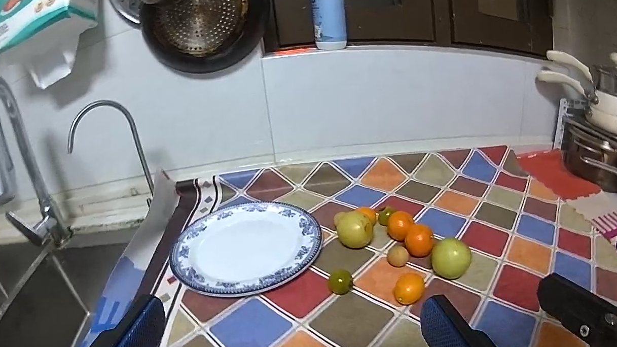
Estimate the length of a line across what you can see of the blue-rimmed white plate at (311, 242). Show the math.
True size: about 21.8 cm
Edge pixels: (170, 259), (320, 238)
Apparent size = sqrt((320 - 170)^2 + (259 - 238)^2) = 151 px
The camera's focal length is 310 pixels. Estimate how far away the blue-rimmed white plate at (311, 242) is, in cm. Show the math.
Distance = focal length * true size / apparent size = 310 * 21.8 / 151 = 44.8 cm
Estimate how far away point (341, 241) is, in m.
0.417
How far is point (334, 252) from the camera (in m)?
0.417
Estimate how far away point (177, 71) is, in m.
0.507
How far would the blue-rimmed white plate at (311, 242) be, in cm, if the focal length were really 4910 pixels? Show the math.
Distance = focal length * true size / apparent size = 4910 * 21.8 / 151 = 708.9 cm
